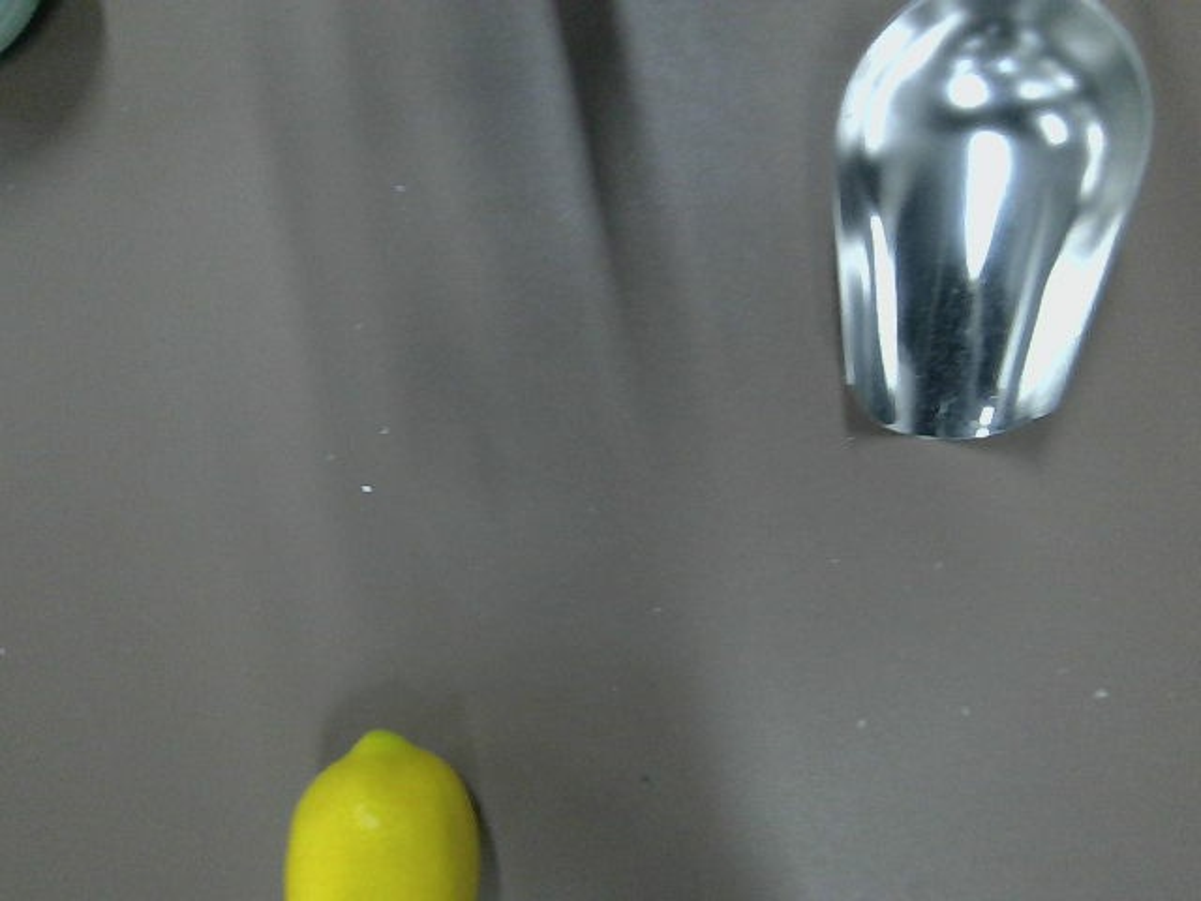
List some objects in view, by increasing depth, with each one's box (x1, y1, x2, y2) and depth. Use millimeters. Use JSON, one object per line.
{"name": "metal scoop", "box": [835, 0, 1152, 439], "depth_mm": 255}
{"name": "yellow lemon", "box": [283, 730, 480, 901], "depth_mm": 265}

